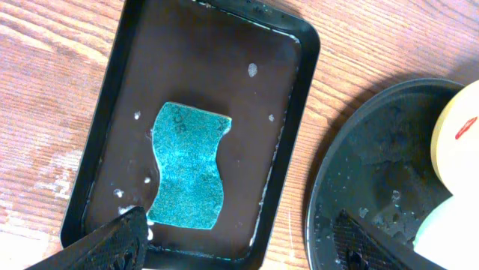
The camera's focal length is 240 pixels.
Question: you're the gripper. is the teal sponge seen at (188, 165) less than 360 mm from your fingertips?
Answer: Yes.

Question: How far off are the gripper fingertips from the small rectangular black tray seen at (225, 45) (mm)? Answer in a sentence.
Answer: The small rectangular black tray seen at (225, 45) is 212 mm away.

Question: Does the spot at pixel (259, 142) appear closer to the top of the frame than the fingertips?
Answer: Yes.

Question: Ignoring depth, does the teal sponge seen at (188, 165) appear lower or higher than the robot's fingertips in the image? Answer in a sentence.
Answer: The teal sponge seen at (188, 165) is higher in the image.

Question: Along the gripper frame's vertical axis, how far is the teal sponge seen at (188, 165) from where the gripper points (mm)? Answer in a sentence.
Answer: The up/down offset of the teal sponge seen at (188, 165) from the tool axis, in the gripper's frame, is 68 mm down.

